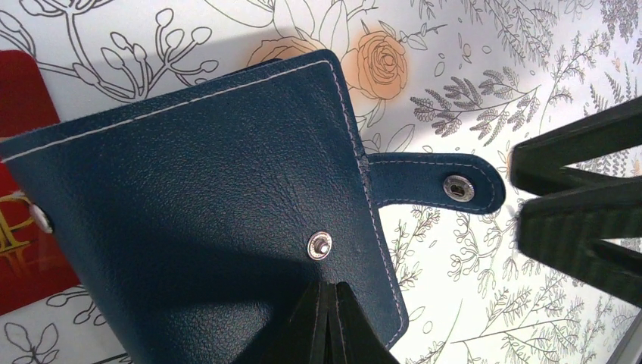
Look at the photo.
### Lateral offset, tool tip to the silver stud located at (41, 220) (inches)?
left 2 inches

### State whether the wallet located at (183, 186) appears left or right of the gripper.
left

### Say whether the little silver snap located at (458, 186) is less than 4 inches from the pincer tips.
yes

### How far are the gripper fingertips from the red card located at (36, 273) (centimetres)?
7 centimetres

